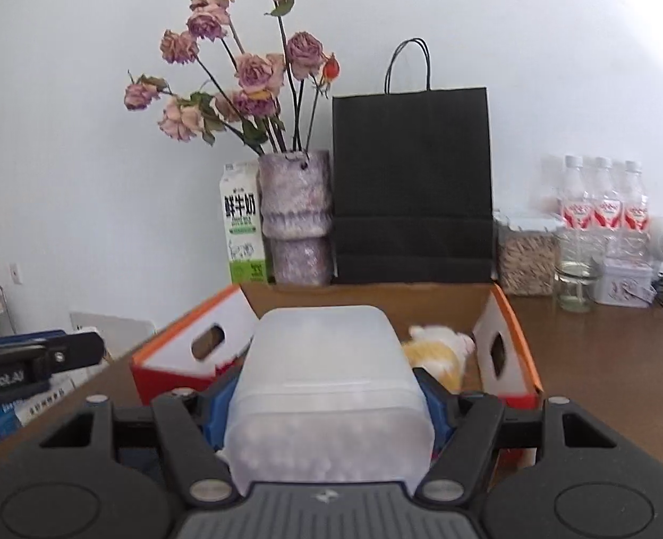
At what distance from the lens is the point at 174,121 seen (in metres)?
0.562

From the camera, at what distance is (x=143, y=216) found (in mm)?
924

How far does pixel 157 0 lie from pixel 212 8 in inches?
19.06

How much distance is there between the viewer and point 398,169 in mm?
607

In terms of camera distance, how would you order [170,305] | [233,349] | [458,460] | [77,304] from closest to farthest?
[458,460] < [233,349] < [170,305] < [77,304]

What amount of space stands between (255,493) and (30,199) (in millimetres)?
1501

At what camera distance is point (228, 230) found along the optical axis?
73.3cm

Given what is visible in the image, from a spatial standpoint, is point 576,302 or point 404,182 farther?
point 404,182

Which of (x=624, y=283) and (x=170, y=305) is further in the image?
(x=170, y=305)

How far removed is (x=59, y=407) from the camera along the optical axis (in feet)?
1.132

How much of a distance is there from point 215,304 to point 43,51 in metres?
1.214

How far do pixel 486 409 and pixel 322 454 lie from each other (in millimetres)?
42

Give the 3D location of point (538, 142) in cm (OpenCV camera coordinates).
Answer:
(37.0, -23.0, 61.2)

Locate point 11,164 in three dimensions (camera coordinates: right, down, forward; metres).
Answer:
(-1.196, -0.405, 1.080)

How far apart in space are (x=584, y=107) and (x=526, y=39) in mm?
161

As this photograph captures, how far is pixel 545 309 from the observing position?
534 millimetres

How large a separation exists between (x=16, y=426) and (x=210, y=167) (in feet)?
4.215

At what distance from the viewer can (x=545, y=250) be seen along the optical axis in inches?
21.98

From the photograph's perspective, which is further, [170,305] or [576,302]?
[170,305]

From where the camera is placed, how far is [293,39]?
1.711ft

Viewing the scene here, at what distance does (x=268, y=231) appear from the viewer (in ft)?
2.270

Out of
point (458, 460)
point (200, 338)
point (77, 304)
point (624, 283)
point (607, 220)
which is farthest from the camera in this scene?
point (77, 304)

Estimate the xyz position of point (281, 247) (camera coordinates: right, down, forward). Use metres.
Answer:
(-0.089, -0.040, 0.706)
